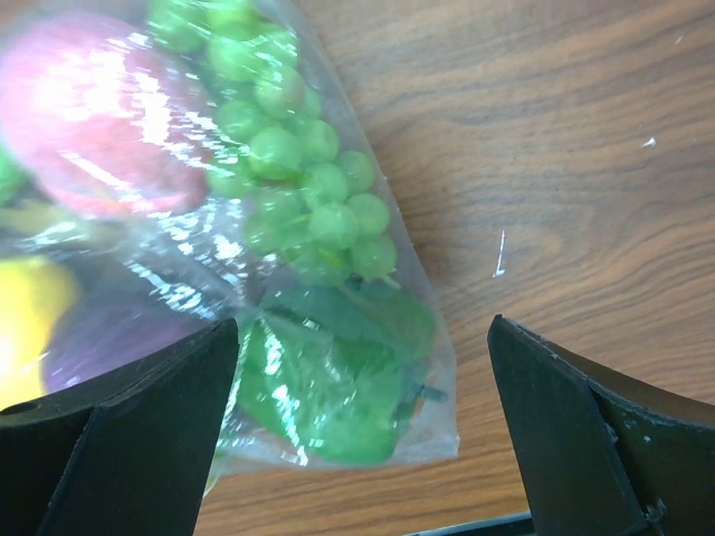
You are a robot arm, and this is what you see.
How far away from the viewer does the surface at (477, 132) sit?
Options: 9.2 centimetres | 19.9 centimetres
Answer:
19.9 centimetres
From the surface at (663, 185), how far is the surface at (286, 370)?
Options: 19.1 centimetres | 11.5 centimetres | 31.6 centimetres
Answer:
19.1 centimetres
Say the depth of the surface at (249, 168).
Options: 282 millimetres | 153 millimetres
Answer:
153 millimetres
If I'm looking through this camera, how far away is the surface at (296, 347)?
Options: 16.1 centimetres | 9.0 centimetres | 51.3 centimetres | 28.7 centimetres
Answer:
16.1 centimetres
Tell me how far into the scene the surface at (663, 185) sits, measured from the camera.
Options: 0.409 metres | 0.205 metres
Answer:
0.205 metres
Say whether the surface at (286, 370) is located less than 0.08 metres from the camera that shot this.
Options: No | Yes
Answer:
No
